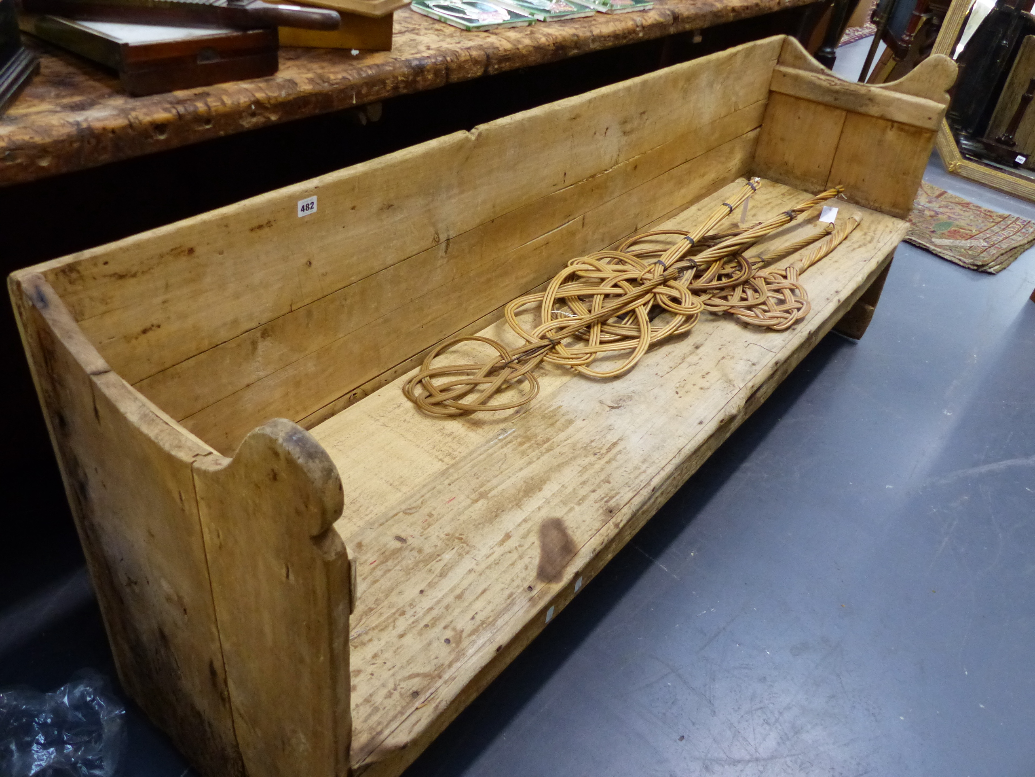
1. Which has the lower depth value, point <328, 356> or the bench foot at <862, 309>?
point <328, 356>
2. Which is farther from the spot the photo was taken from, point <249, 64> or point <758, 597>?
point <758, 597>
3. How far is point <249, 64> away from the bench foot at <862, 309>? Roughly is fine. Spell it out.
two hundred fifty-two centimetres
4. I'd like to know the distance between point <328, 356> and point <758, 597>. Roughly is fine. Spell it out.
one hundred thirty-seven centimetres
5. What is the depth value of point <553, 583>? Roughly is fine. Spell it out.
two hundred sixty-four centimetres
